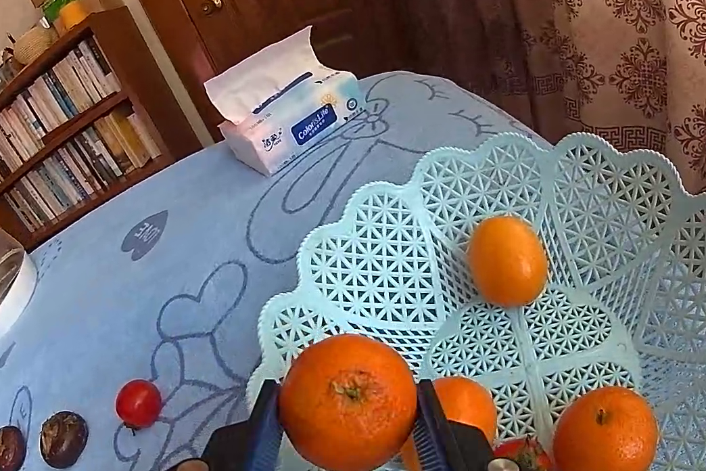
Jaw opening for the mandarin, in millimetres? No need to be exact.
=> Around 36 mm, I'd say.
